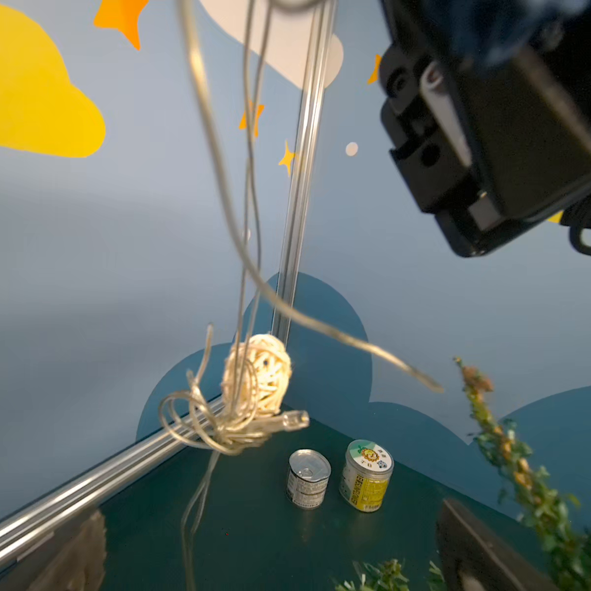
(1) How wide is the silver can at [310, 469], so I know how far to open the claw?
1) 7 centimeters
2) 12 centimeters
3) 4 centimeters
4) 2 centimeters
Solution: 1
